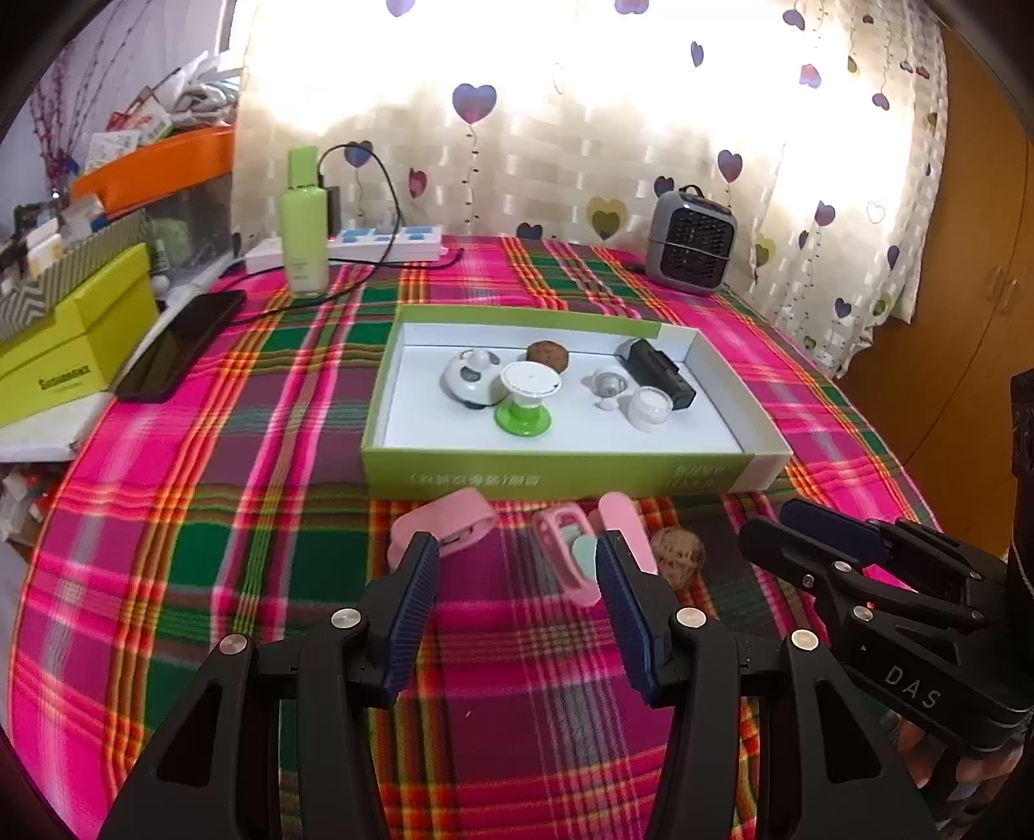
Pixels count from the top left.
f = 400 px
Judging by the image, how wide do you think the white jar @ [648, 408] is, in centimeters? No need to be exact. 3 cm.
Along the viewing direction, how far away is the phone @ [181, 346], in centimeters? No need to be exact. 24 cm.
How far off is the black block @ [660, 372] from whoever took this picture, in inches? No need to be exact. 10 in.
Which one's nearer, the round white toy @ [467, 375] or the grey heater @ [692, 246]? The round white toy.
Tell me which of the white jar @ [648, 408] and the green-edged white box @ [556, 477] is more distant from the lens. The white jar.
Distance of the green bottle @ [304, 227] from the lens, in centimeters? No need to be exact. 29 cm.
